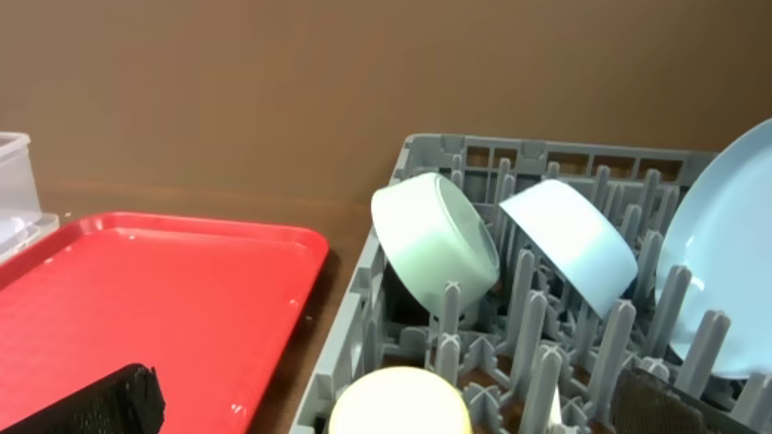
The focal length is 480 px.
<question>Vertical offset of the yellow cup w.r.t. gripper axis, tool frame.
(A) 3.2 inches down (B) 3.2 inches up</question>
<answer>A</answer>
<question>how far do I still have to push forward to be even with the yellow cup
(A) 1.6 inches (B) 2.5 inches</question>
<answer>B</answer>
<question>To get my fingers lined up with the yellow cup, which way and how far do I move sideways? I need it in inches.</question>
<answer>0.2 inches to the right</answer>
